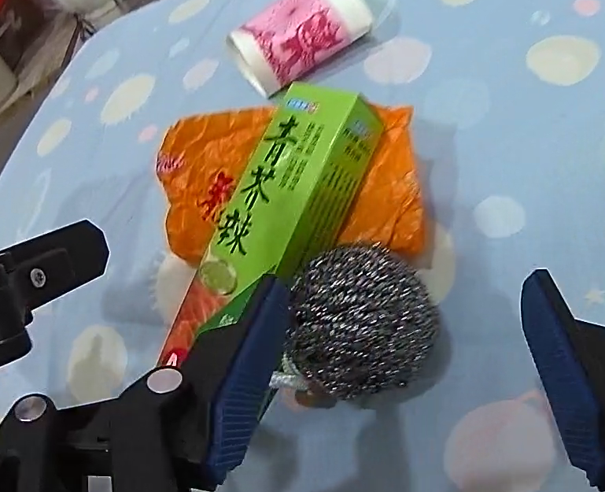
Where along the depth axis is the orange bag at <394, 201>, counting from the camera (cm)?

~20.2 cm

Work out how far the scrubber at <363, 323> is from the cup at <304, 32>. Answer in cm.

~19.8 cm

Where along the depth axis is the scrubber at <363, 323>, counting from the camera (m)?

~0.163 m

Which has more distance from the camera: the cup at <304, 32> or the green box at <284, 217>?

the cup

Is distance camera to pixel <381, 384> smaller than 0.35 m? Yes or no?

yes

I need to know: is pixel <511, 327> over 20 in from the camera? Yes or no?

no

